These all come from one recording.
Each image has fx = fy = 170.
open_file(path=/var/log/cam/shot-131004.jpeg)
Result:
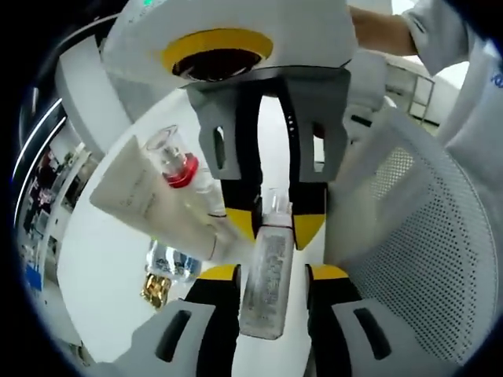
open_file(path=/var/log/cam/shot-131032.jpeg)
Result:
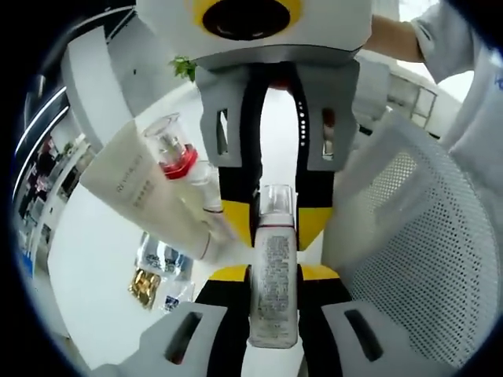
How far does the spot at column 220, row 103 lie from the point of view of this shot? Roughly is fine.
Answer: 8 centimetres
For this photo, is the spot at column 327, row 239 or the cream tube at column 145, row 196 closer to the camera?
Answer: the cream tube at column 145, row 196
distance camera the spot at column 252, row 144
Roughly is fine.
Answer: 9 centimetres
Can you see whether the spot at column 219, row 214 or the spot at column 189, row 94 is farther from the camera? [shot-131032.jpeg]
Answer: the spot at column 189, row 94
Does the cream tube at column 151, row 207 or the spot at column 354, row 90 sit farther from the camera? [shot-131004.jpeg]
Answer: the spot at column 354, row 90
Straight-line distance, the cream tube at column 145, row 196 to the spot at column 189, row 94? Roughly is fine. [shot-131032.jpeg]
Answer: 95 centimetres
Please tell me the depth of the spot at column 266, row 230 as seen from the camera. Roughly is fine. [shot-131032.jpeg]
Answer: 11 centimetres
